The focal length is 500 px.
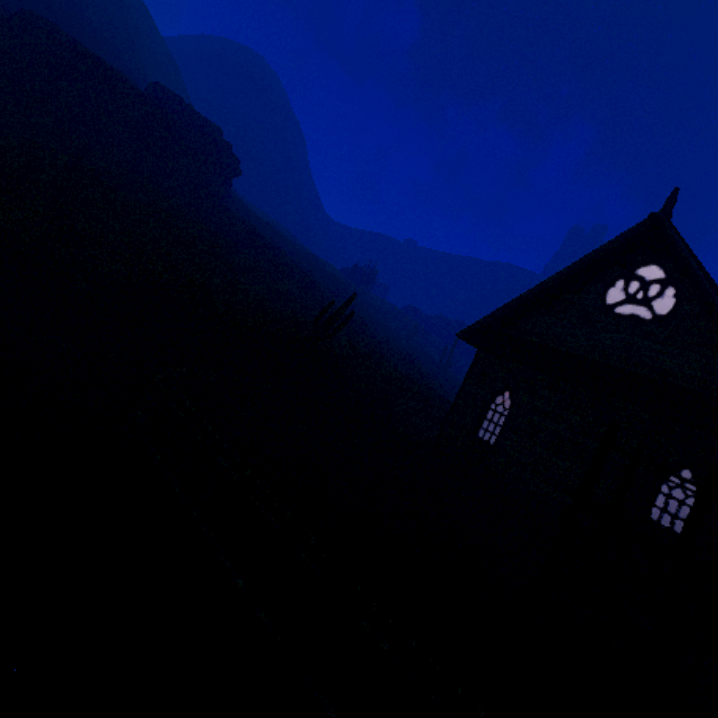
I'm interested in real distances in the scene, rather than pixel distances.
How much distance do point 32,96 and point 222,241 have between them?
11.3 meters

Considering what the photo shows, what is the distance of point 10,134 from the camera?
23202mm

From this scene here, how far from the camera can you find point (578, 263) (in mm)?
15026

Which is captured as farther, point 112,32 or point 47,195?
point 112,32

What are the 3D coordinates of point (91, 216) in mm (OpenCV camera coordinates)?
(-9684, -5368, 19308)

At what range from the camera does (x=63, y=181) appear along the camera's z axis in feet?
68.0

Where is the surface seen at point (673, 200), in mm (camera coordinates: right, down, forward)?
(9128, -4616, 13404)

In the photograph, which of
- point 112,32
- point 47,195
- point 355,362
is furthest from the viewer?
point 112,32

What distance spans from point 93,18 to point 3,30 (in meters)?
25.1

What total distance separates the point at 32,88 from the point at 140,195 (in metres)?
7.62

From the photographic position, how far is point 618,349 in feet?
45.8

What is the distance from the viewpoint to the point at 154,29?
6574 cm

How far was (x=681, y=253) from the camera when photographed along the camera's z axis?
41.5 ft

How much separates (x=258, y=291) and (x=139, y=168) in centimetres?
1207

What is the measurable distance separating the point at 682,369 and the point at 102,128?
32.9m

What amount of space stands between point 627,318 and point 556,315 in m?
2.44

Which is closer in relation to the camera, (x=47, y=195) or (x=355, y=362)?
(x=47, y=195)

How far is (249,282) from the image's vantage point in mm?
28219

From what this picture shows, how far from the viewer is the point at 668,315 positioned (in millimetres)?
13036

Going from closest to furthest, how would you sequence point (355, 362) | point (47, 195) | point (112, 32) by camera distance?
point (47, 195) → point (355, 362) → point (112, 32)

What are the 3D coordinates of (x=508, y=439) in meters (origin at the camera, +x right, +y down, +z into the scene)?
(4.87, 2.51, 15.90)

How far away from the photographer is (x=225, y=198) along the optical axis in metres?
47.5
